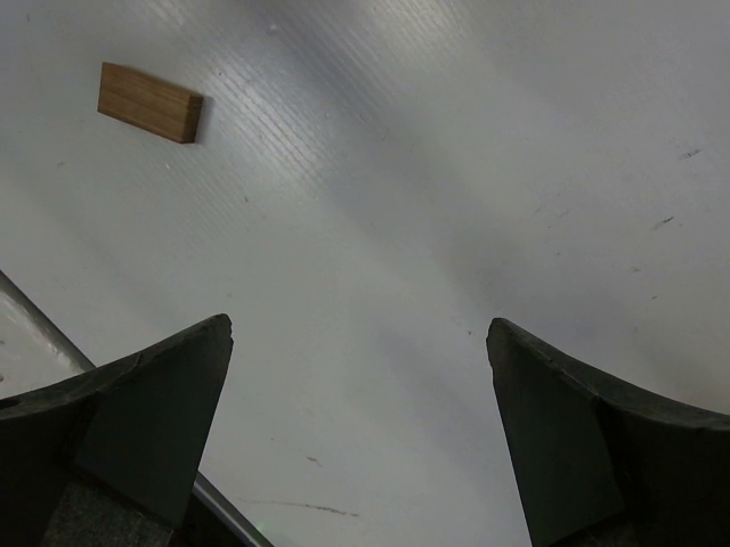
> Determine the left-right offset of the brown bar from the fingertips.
left: 12.9cm
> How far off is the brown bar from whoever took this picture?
around 26.3cm
